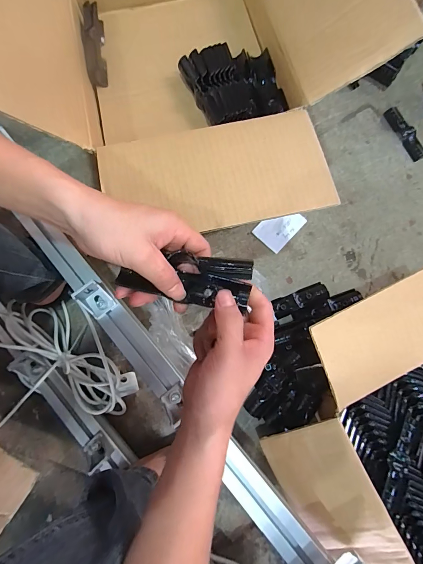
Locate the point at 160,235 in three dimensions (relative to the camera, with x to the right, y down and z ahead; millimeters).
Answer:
(-44, -42, 273)

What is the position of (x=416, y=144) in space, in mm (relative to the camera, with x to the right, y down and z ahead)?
(443, -298, 657)

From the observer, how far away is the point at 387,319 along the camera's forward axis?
41.2 centimetres

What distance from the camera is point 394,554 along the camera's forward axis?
413mm

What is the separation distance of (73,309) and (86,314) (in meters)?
0.041

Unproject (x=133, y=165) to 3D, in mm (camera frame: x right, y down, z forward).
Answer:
(-92, -137, 361)

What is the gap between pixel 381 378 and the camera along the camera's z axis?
434mm

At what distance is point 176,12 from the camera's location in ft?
1.635

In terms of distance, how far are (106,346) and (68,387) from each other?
0.091 m

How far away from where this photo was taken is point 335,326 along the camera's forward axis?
398 mm

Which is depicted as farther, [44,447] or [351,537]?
[44,447]

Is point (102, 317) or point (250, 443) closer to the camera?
point (102, 317)

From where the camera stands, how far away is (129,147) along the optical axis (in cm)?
36.7

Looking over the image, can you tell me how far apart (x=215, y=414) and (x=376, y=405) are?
35.4cm

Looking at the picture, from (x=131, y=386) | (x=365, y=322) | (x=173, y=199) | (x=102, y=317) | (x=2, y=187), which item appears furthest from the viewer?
(x=131, y=386)

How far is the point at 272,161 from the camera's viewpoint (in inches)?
14.27

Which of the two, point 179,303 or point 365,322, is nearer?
point 179,303

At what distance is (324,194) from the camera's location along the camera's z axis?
351mm

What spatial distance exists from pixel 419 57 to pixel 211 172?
2.320 feet

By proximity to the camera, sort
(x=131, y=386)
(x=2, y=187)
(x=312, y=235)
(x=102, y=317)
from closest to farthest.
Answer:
1. (x=2, y=187)
2. (x=102, y=317)
3. (x=131, y=386)
4. (x=312, y=235)

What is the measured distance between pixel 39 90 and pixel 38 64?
0.114 feet

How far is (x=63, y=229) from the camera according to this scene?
0.275 metres

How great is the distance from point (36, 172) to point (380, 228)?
2.026 ft
